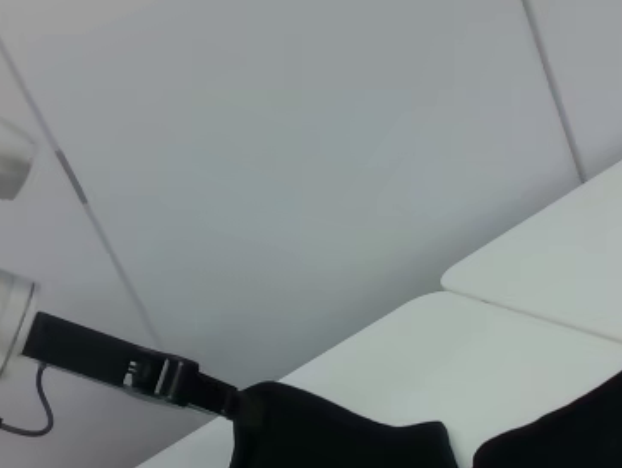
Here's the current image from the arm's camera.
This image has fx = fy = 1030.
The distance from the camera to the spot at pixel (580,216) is 82.5 cm.
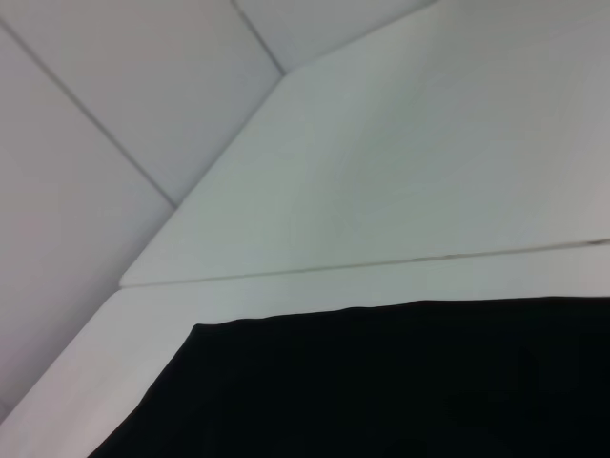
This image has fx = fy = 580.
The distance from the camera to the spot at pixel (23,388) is 80.1 cm.
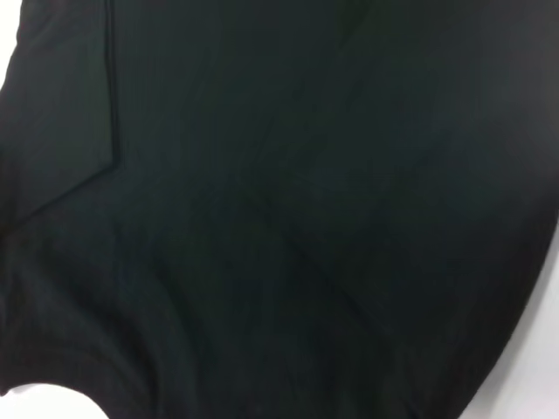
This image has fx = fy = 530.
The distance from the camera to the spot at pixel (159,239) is 31.3 cm.
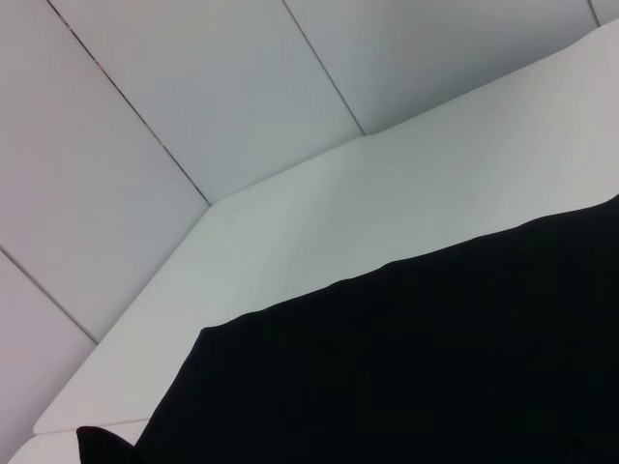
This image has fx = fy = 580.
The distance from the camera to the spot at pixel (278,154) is 106.6 cm.
